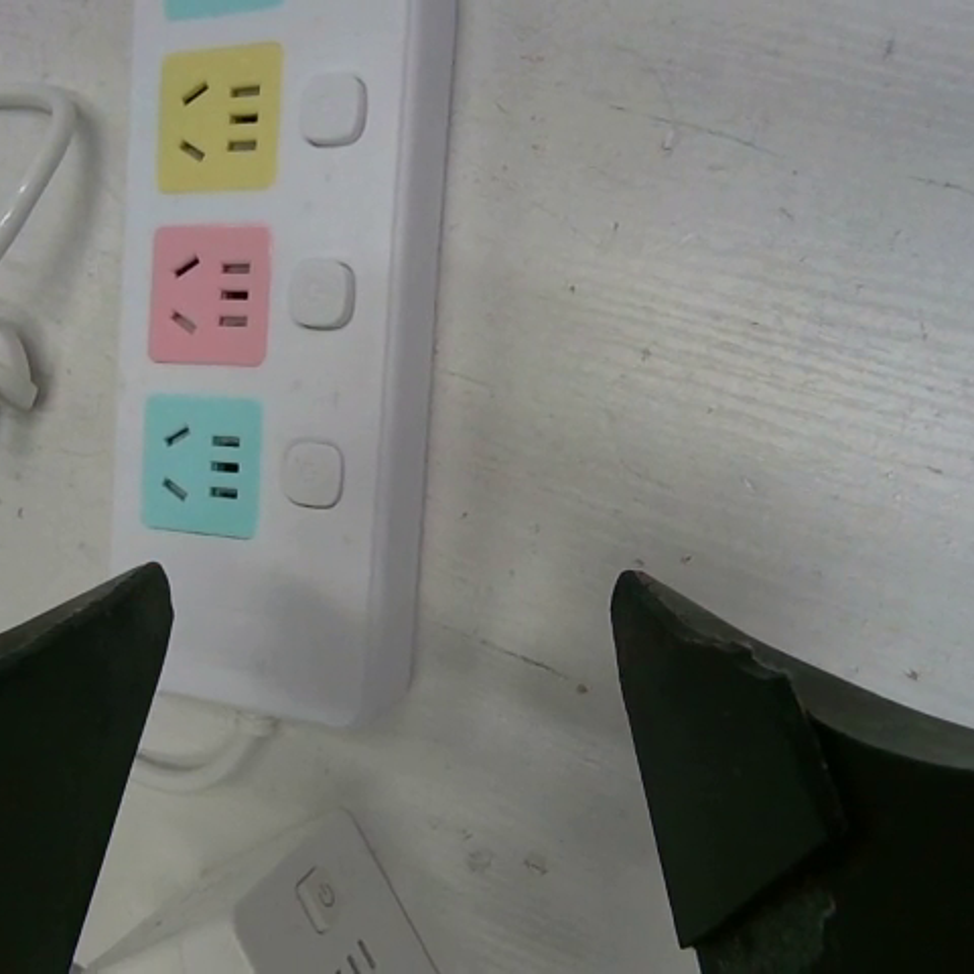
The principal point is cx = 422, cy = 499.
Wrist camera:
If the gripper's fingertips are the origin and the axes are the camera's (x right, y down, z forward), what are the power strip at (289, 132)'s coordinates in cm?

(-2.5, -10.2, 3.5)

What move, in cm along the camera axes (x right, y down, z forward), would bring the gripper's fingertips exactly to the white adapter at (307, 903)?

(-2.1, 7.9, 3.7)

